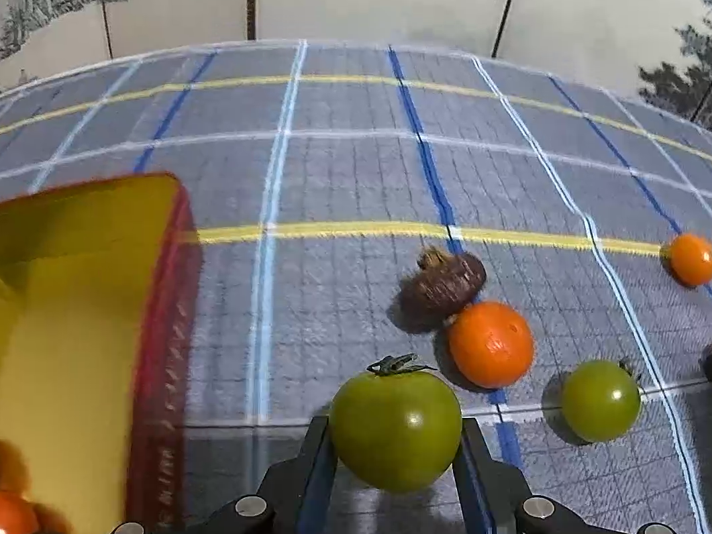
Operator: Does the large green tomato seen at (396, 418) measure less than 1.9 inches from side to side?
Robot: yes
